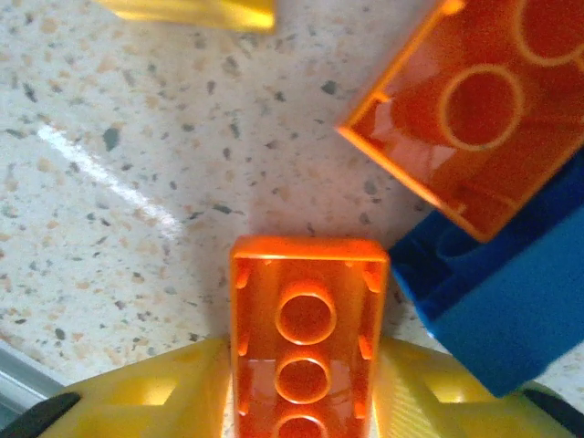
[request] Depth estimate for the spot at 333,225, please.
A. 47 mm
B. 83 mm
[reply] B
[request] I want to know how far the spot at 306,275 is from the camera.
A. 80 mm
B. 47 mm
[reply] A
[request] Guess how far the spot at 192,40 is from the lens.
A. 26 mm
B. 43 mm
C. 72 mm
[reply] C
